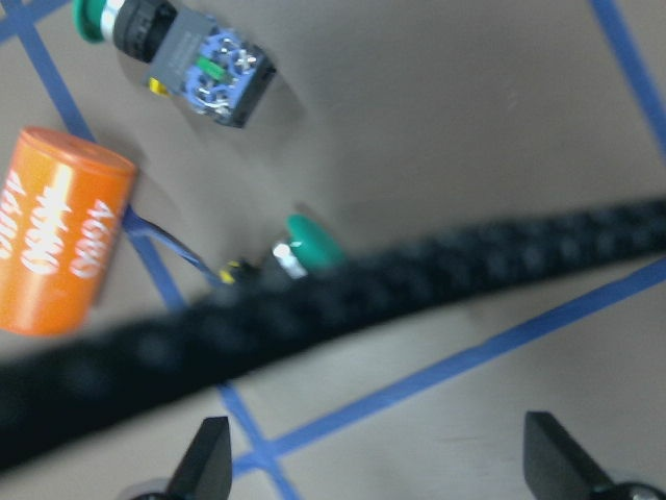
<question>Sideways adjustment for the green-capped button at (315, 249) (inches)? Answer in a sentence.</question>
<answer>The lateral shift required before the jaws line up with the green-capped button at (315, 249) is 0.8 inches left.</answer>
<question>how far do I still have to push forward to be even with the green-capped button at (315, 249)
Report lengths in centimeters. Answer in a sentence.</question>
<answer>The axial distance from the jaws to the green-capped button at (315, 249) is 5.3 centimeters.</answer>
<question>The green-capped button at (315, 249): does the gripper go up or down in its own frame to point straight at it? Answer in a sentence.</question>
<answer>In the gripper's own frame, pointing straight at the green-capped button at (315, 249) requires the gripper to move up.</answer>
